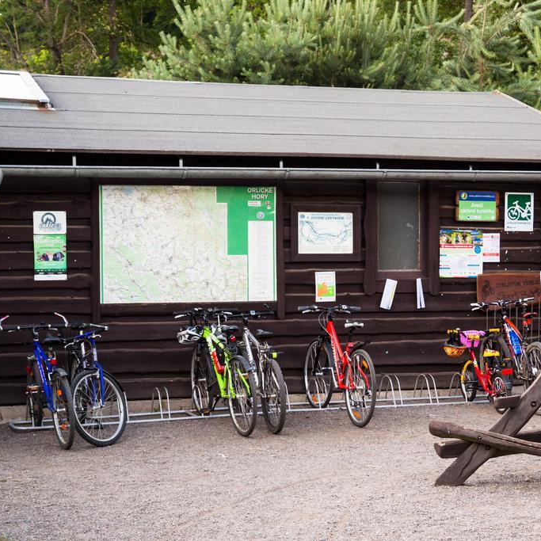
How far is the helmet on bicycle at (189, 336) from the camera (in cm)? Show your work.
Endpoints: (176, 335), (201, 335)
Physical span ≈ 24.4 cm
Apparent span = 201 - 176 = 25 px
Focal length ≈ 960 px
Distance = focal length · physical span / apparent span = 960 · 24.4 / 25 = 937.0 cm
